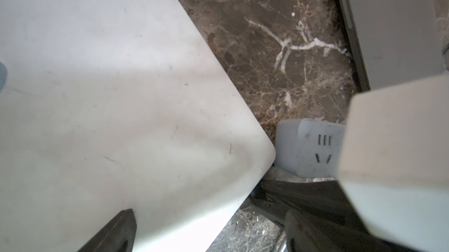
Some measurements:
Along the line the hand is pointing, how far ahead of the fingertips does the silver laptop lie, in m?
approx. 0.181 metres
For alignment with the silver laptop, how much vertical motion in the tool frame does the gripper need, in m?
up by 0.116 metres
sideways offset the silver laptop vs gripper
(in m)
right by 0.213 metres
